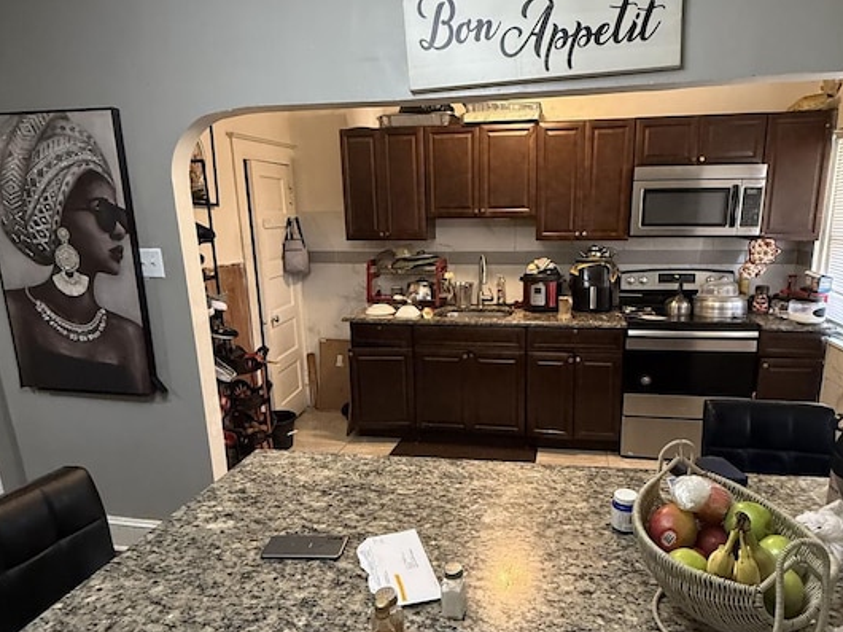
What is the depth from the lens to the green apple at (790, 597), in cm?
86.4
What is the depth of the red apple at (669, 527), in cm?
100.4
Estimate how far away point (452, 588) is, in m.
1.022
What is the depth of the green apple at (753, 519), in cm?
100.6
